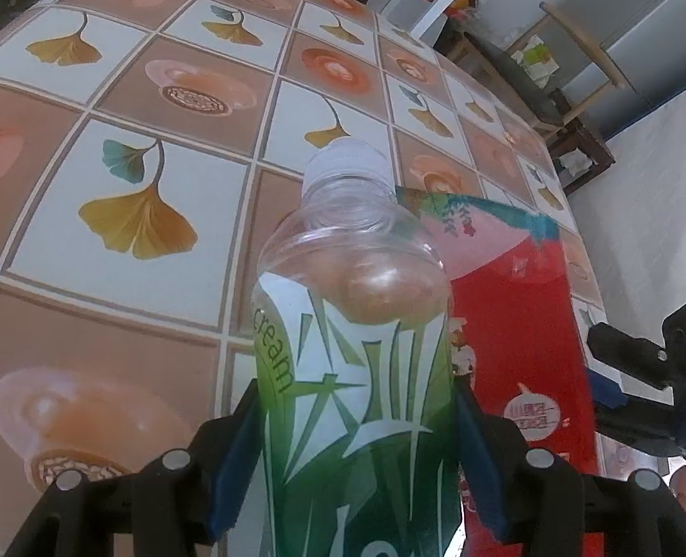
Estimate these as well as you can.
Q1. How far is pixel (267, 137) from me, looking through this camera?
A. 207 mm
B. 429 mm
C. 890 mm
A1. A. 207 mm

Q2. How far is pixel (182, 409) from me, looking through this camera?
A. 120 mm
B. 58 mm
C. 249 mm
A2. A. 120 mm

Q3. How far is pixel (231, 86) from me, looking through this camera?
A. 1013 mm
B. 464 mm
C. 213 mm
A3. C. 213 mm

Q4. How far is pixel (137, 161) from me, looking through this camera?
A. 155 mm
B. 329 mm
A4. A. 155 mm

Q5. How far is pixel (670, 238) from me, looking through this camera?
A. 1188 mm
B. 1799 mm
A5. A. 1188 mm

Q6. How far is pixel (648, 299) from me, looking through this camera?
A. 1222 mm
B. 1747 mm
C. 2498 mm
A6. A. 1222 mm

